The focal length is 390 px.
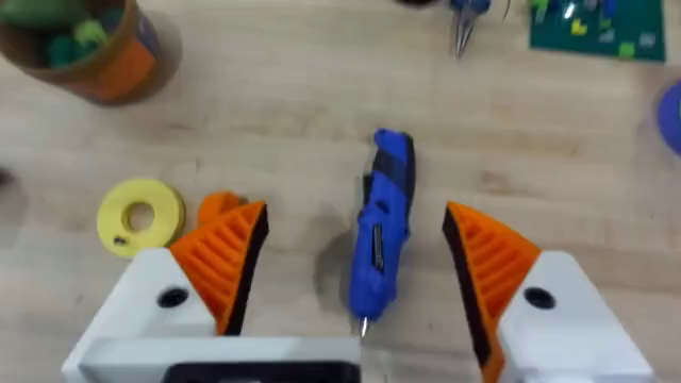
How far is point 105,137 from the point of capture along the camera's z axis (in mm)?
463

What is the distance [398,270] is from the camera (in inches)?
16.83

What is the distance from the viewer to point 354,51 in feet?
1.608

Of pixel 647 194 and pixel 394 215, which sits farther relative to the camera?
pixel 647 194

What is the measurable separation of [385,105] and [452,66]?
10.0 cm

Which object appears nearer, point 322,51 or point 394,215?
point 394,215

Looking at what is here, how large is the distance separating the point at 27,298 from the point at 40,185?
126 mm

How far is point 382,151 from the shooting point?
42.3cm

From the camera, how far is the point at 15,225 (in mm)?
439

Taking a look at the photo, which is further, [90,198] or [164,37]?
[164,37]

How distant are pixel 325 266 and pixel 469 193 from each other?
0.184 metres

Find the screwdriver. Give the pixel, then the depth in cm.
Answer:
(381,229), 39.4 cm

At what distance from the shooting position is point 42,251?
0.433 meters

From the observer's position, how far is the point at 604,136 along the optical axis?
0.461 meters

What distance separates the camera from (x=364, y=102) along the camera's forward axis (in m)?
0.473

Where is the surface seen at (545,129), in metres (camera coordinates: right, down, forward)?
(0.238, -0.068, 0.464)

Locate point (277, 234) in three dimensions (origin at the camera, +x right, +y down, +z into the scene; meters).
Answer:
(-0.076, 0.055, 0.437)

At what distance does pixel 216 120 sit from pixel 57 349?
29.9 centimetres
